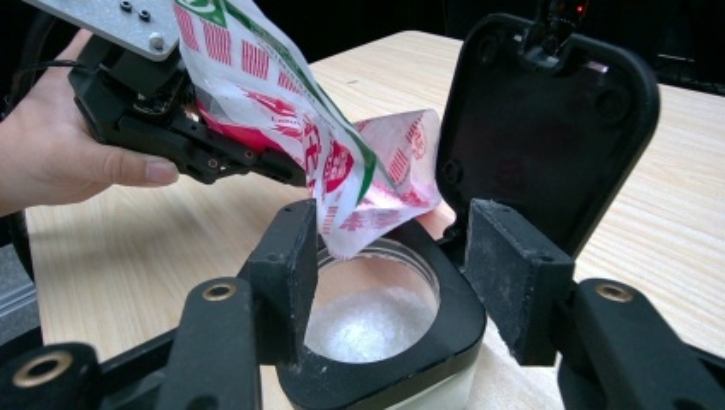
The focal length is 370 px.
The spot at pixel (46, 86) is 130 millimetres above the work surface.
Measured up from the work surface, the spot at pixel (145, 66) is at 143 millimetres.
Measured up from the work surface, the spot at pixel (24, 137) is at 111 millimetres.
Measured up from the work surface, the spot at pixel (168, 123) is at 109 millimetres.
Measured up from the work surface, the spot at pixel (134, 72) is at 141 millimetres.
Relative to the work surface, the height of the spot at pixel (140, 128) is 113 millimetres.
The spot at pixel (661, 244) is 0 millimetres above the work surface.
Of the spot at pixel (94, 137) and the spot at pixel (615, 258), the spot at pixel (94, 137) is higher.
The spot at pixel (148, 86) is 133 millimetres above the work surface.
